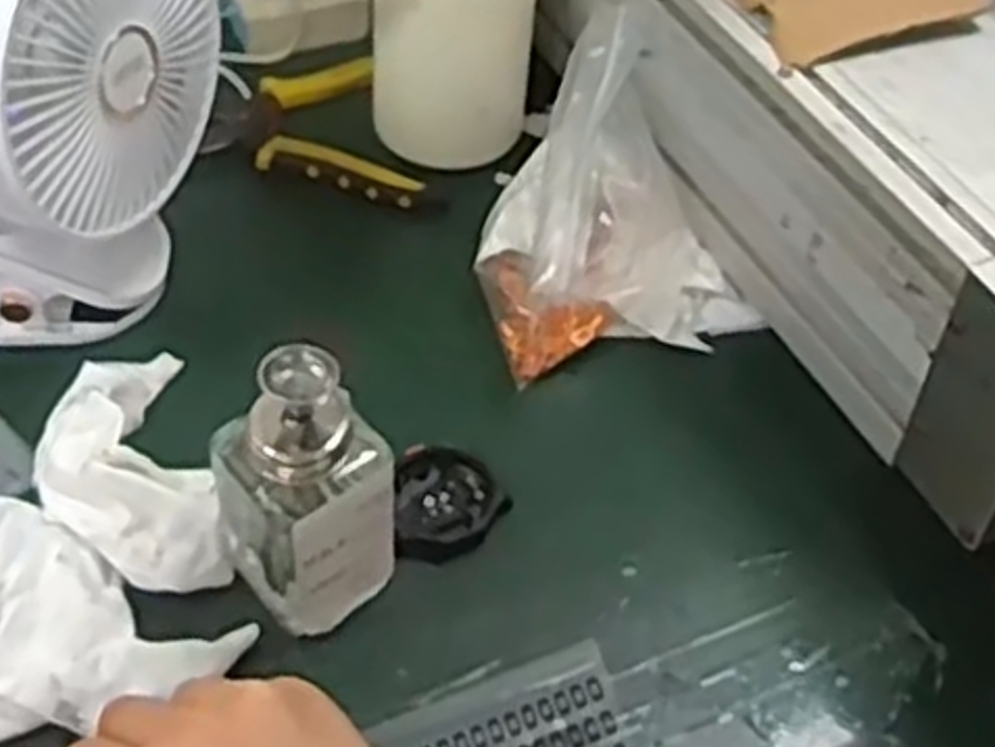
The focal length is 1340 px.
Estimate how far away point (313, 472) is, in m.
0.48
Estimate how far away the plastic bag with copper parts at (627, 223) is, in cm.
63.4
